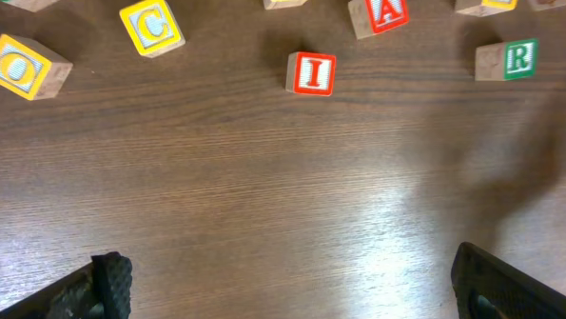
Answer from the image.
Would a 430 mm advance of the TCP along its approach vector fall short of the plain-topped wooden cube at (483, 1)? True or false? False
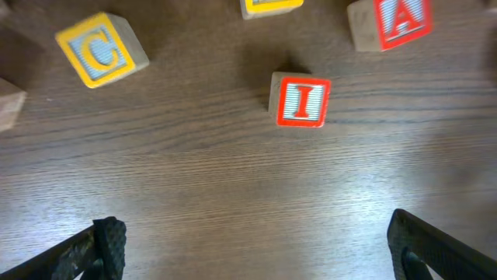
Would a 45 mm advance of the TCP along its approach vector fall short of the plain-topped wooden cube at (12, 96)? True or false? True
